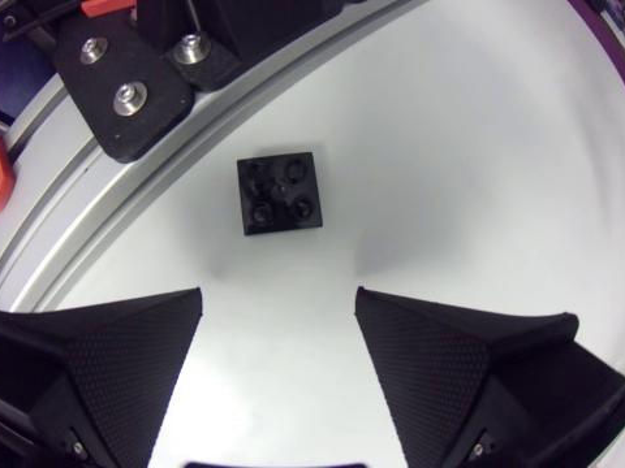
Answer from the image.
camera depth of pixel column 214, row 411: 12.6 cm.
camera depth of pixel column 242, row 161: 11.6 cm.
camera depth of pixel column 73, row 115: 8.7 cm.
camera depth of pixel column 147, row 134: 8.6 cm.
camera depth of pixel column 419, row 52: 15.2 cm.
